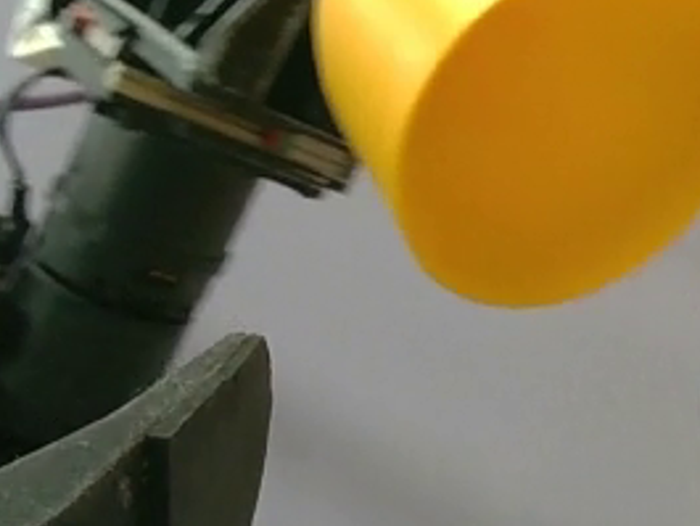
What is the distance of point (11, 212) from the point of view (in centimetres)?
35.7

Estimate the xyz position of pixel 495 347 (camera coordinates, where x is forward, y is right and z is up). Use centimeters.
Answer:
(71.9, 10.2, -5.9)

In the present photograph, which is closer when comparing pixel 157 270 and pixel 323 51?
pixel 323 51

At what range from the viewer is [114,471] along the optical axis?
0.320 ft

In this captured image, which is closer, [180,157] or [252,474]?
[252,474]

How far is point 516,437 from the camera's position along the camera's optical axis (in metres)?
0.735

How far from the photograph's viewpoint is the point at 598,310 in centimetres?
70.4

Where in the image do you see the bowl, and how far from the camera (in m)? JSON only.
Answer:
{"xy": [545, 80], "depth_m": 0.191}

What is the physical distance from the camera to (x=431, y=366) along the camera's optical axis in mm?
726

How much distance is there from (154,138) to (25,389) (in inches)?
3.71

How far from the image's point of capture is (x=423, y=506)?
0.755 meters

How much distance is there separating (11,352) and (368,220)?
0.378m

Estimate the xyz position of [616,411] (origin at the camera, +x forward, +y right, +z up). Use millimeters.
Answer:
(724, 190, -106)

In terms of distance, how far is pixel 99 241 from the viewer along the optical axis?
33.1 cm

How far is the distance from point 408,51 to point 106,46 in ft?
0.531

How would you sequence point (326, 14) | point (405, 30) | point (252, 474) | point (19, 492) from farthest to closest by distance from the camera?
point (326, 14) > point (405, 30) > point (252, 474) > point (19, 492)

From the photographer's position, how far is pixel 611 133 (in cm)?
20.3

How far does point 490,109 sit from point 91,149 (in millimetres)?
173
